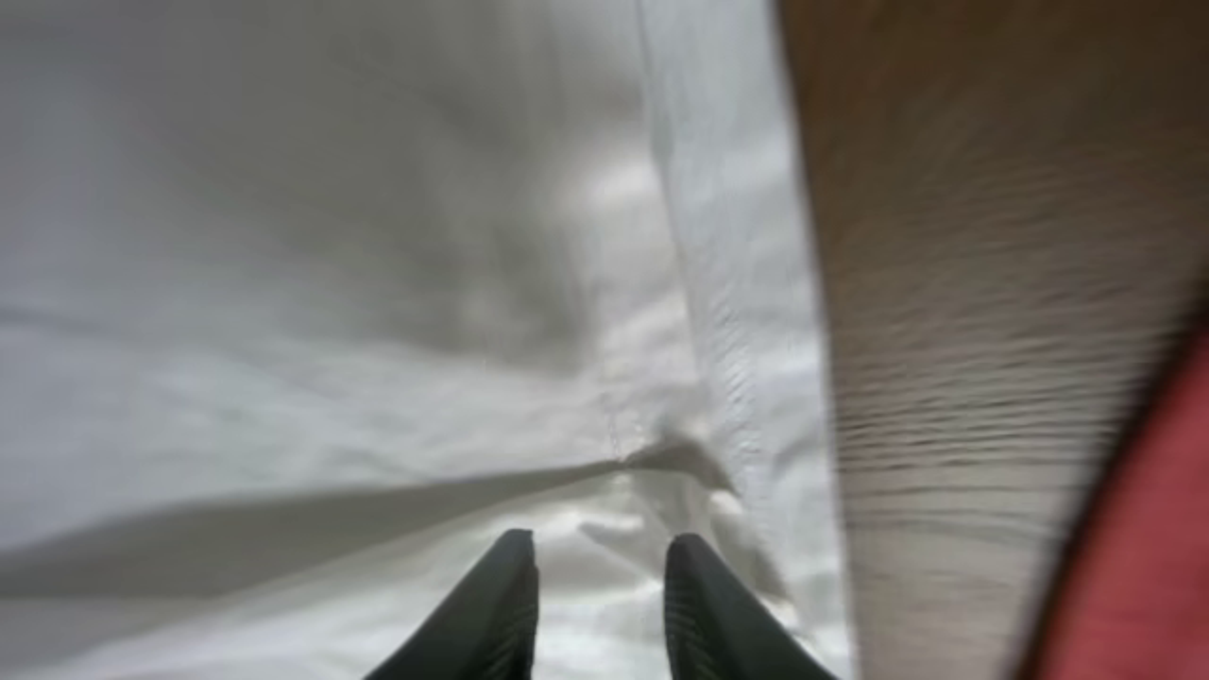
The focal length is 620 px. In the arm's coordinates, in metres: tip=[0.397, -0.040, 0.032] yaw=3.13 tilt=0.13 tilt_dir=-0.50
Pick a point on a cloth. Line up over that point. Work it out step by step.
Cloth: at (408, 295)
Going straight down, the gripper lands at: (621, 433)
Offset right in the image ≈ -0.044 m
Offset up in the image ≈ 0.029 m
Image right, in the arm's axes = (cos(yaw), sin(yaw)) = (cos(3.13), sin(3.13)) = (-1.000, 0.012)
Image up, in the arm's axes = (-sin(yaw), cos(yaw)) = (-0.012, -1.000)
Move = offset right · image right + offset up · image up = -0.044 · (-1.000, 0.012) + 0.029 · (-0.012, -1.000) = (0.044, -0.030) m
New position = tip + move = (0.397, -0.040) + (0.044, -0.030) = (0.441, -0.070) m
Distance to move = √(0.044² + (-0.030)²) = 0.053 m
Lined up before the move (within 0.02 m)? 0.053 ≥ 0.02, so no
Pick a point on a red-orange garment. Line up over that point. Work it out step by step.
Red-orange garment: at (1130, 614)
Going straight down, the gripper lands at: (621, 433)
Offset right in the image ≈ 0.105 m
Offset up in the image ≈ -0.029 m
Image right, in the arm's axes = (cos(yaw), sin(yaw)) = (cos(3.13), sin(3.13)) = (-1.000, 0.012)
Image up, in the arm's axes = (-sin(yaw), cos(yaw)) = (-0.012, -1.000)
Move = offset right · image right + offset up · image up = 0.105 · (-1.000, 0.012) + (-0.029) · (-0.012, -1.000) = (-0.105, 0.030) m
New position = tip + move = (0.397, -0.040) + (-0.105, 0.030) = (0.292, -0.010) m
Distance to move = √((-0.105)² + 0.030²) = 0.109 m
Lined up before the move (within 0.02 m)? 0.109 ≥ 0.02, so no
